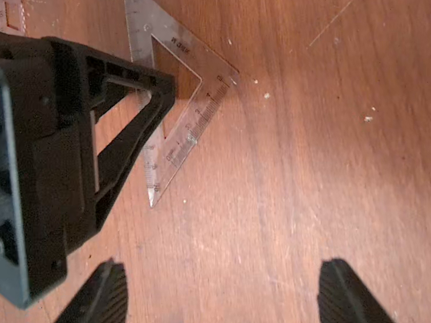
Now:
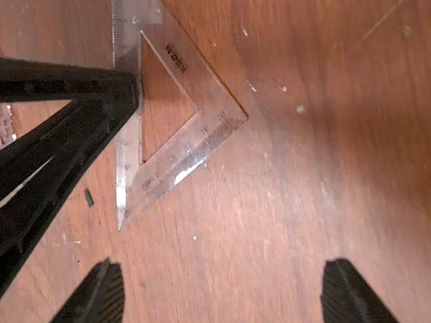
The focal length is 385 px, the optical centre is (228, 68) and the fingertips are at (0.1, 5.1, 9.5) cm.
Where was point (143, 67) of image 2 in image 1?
[156, 66]
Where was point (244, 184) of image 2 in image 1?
[225, 153]
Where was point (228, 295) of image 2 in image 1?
[209, 246]
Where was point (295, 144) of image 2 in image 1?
[262, 122]
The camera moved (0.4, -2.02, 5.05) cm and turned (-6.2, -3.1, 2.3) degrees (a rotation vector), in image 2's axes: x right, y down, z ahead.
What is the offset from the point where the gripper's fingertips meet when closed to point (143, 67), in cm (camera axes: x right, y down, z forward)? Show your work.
Match in image 1: (156, 66)
Lens distortion: small
Corrected for the turn = (156, 66) rotated by (6.2, 3.1, -2.3) degrees = (176, 27)
Shift in y = 27 − 67 = -40 px
Pixels from centre = 27 − 68 = -41 px
Depth = (focal length × move down − pixels from centre × move ahead) ÷ shift = (385 × (-2.02) − (-41) × 5.05) ÷ (-40) = (-777.7 − (-207.05)) ÷ (-40) = -570.65 ÷ (-40) = 14.3 cm
Right of the camera = (x − centre x) × depth ÷ focal length = (143 − 228) × 14.3 ÷ 385 = -3.2 cm
Down from the camera = (y − centre y) × depth ÷ focal length = (67 − 68) × 14.3 ÷ 385 = 0.0 cm
Offset = (right, down, depth) − fingertips = (-3.2, 0.0, 14.3) − (0.1, 5.1, 9.5) = (-3.3, -5.1, 4.8) cm
Between the fingers? no
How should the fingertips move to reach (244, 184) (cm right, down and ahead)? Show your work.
Match in image 1: (225, 153)
Lens distortion: small
Corrected for the turn = (225, 153) rotated by (6.2, 3.1, -2.3) degrees = (248, 110)
Shift in y = 110 − 184 = -74 px
Pixels from centre = 110 − 68 = 42 px
Depth = (focal length × move down − pixels from centre × move ahead) ÷ shift = (385 × (-2.02) − 42 × 5.05) ÷ (-74) = (-777.7 − 212.1) ÷ (-74) = -989.8 ÷ (-74) = 13.4 cm
Right of the camera ≈ 0.6 cm
Down from the camera ≈ 3.8 cm
Offset = (right, down, depth) − fingertips = (0.6, 3.8, 13.4) − (0.1, 5.1, 9.5) = (0.5, -1.3, 3.9) cm
Between the fingers? no
